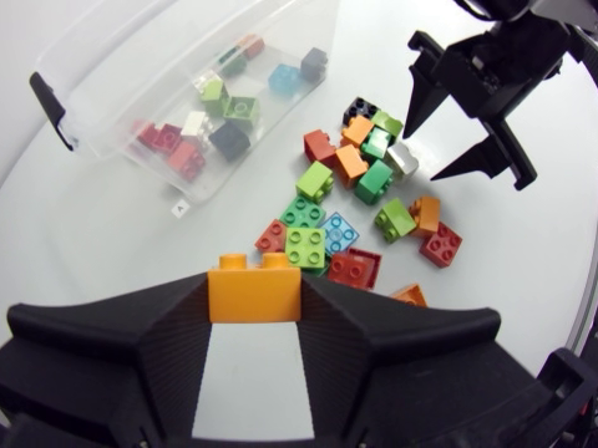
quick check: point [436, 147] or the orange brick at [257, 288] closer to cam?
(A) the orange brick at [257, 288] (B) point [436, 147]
A
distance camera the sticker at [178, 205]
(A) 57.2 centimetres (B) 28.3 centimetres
B
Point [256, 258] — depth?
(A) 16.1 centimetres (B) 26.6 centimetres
B
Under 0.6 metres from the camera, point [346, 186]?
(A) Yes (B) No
A
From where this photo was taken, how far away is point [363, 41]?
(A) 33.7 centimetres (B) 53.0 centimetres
A
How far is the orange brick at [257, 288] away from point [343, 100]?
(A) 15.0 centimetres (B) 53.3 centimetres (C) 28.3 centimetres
C
